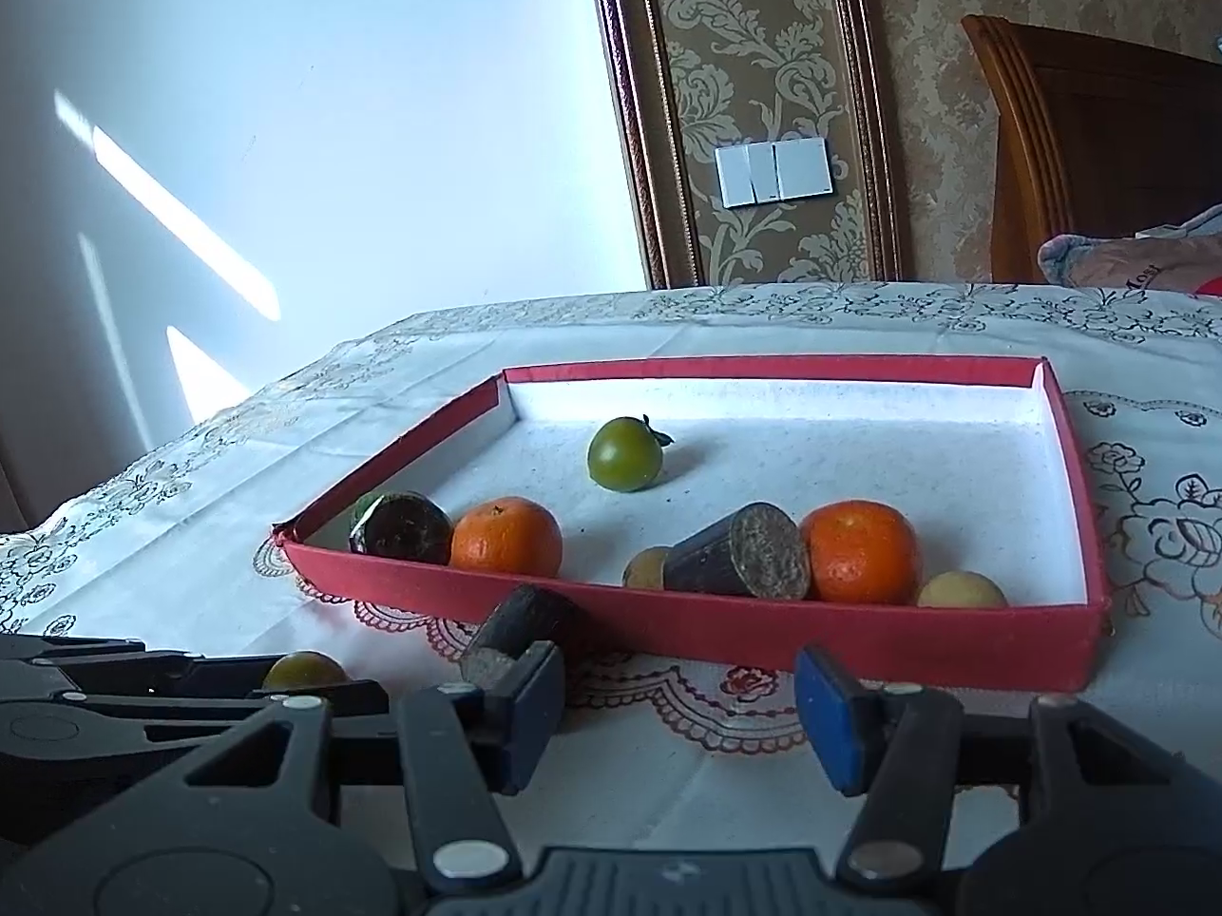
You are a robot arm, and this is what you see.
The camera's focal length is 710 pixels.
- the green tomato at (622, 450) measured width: 1.4 inches
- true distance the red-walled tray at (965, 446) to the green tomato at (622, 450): 6.3 inches
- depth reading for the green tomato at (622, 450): 12.6 inches
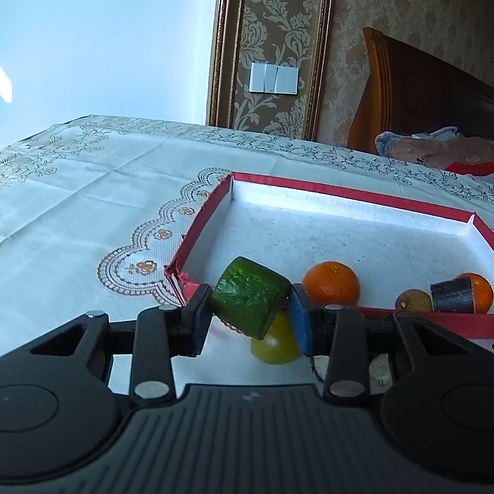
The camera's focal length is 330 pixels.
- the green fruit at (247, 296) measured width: 1.1 inches
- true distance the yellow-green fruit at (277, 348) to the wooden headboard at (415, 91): 56.9 inches
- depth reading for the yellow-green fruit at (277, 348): 7.2 inches
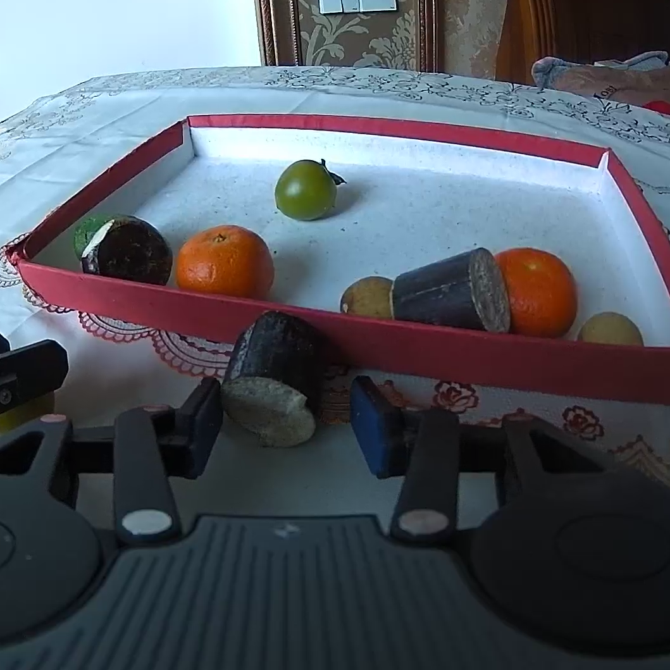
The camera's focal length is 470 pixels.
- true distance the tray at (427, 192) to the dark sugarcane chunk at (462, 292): 6.0 inches
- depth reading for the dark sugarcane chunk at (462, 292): 5.8 inches
